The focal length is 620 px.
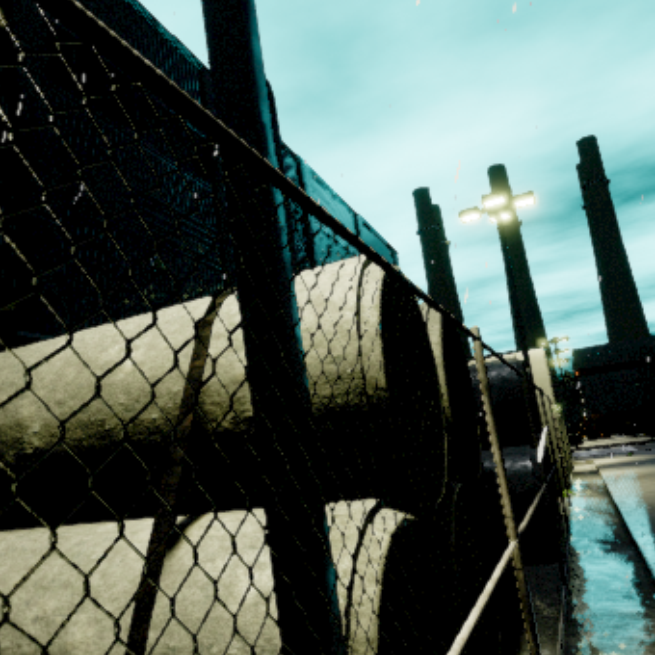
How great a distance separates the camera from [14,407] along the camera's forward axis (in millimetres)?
4849

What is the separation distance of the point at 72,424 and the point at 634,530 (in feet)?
36.9

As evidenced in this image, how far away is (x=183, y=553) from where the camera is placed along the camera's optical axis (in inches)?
136

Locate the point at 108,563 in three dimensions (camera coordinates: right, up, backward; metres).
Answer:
(-1.37, -1.46, -3.58)

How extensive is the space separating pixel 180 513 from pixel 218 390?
1080mm

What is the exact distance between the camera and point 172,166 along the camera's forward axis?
17319 millimetres

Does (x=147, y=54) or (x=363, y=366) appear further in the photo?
(x=147, y=54)

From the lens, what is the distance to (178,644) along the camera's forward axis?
3010 millimetres

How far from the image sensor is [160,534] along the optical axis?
3451mm

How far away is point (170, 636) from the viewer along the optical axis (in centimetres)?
305

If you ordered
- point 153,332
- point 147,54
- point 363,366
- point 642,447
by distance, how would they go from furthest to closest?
point 642,447 > point 147,54 > point 153,332 > point 363,366

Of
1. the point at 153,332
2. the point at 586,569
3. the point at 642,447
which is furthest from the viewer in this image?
the point at 642,447

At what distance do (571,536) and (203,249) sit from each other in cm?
1191

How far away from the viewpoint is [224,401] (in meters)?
4.13

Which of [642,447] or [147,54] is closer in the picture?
[147,54]

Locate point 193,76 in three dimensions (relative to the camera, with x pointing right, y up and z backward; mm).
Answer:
(-4486, 7979, -19826)

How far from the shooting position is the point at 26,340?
1076cm

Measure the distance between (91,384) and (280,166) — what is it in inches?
694

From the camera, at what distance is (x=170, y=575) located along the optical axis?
3.34 metres

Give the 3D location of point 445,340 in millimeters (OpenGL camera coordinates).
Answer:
(1291, -177, -7400)

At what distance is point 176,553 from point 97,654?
670 millimetres

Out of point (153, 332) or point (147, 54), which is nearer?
point (153, 332)

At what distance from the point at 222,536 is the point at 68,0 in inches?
124
